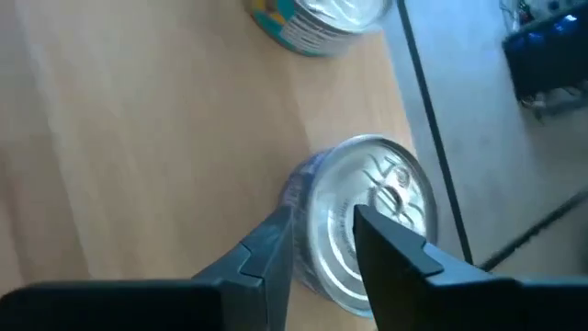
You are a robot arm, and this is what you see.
The horizontal offset in the image from the tool tip to the silver lid near (x=352, y=15) is 16 mm to the right.
The side of the gripper that the can near (x=366, y=173) is on is the right.
In the gripper's forward direction, the gap from the tips to the can near (x=366, y=173) measures 41 mm.
